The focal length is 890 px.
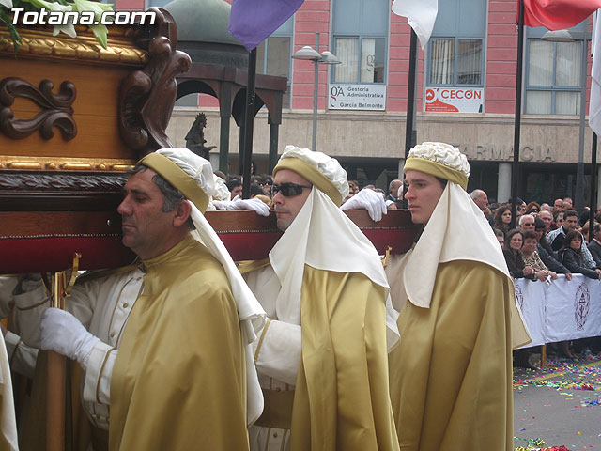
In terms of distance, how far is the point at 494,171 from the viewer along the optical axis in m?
27.9

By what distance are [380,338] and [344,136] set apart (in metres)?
21.9

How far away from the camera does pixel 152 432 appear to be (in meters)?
3.24

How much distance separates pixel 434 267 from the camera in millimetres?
5266

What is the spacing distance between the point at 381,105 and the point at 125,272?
22822mm

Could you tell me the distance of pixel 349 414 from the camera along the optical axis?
4.13m

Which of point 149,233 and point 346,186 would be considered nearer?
point 149,233

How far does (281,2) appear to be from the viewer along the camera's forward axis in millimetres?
5867

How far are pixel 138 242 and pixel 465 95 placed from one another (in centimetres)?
2364

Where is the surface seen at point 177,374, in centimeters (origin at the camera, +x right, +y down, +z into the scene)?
(-45, 55, 329)

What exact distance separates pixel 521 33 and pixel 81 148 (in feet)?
25.5

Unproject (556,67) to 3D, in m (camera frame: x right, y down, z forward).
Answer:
(7.76, -4.80, 26.98)

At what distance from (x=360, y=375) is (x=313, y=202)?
35.7 inches

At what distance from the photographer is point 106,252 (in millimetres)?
3512

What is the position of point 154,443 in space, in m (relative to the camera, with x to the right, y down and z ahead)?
(-0.53, 0.80, 3.25)

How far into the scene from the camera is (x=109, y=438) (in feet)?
11.3

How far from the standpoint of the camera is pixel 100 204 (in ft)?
11.3

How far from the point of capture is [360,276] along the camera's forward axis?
172 inches

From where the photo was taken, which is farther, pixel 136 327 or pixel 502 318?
pixel 502 318

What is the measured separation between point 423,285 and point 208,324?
221 cm

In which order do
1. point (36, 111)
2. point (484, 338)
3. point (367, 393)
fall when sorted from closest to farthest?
1. point (36, 111)
2. point (367, 393)
3. point (484, 338)

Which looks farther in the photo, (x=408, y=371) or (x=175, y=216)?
(x=408, y=371)

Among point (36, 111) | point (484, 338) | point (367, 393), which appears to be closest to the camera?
point (36, 111)
